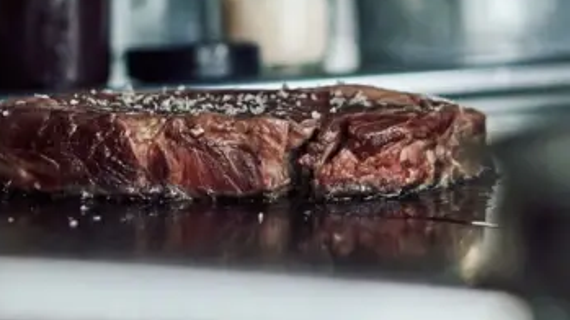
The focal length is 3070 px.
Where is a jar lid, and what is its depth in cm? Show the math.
Location: (193, 62)
Edge pixels: (128, 66), (258, 61)
Apparent span = sqrt((258 - 128)^2 + (66 - 61)^2) = 130 px
Actual span: about 5.7 cm
Distance = focal length * actual span / apparent span = 3070 * 5.7 / 130 = 134.6 cm
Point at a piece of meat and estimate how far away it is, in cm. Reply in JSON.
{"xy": [227, 144], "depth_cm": 111.5}
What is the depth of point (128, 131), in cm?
111.6
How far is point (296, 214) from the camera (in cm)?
110.4
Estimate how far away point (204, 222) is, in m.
1.09
